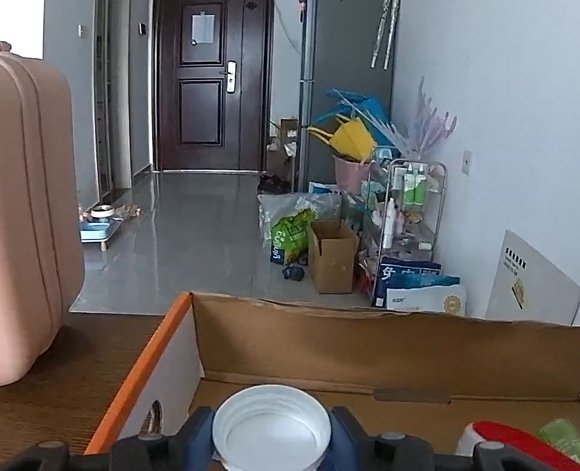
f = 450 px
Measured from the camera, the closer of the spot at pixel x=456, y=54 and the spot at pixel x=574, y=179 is the spot at pixel x=574, y=179.
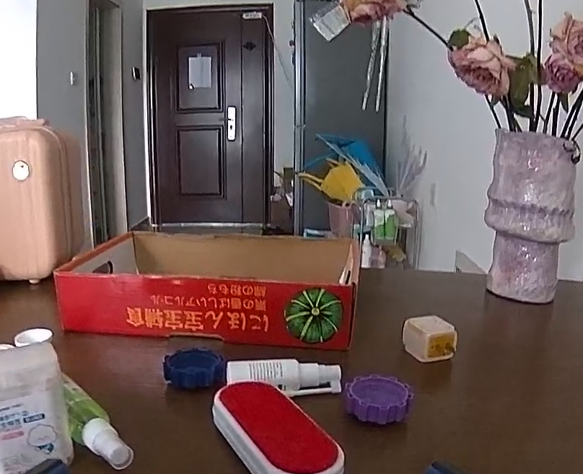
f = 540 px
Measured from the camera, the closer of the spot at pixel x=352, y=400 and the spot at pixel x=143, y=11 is the spot at pixel x=352, y=400.
